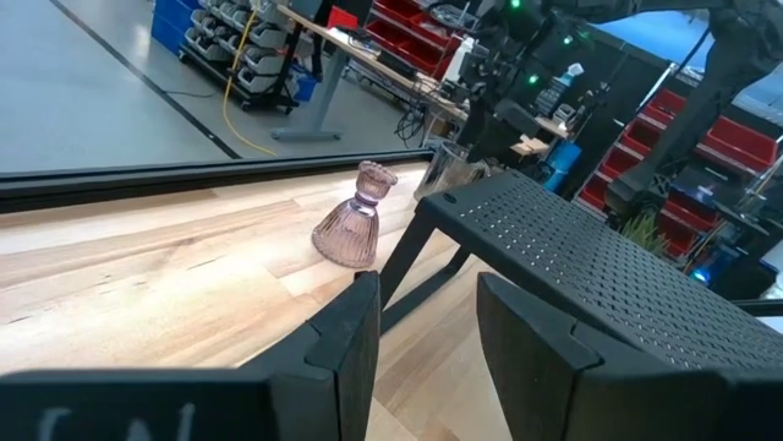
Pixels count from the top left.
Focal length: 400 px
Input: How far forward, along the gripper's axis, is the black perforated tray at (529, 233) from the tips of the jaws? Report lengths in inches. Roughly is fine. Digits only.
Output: 6
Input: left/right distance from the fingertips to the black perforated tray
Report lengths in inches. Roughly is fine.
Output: right by 3
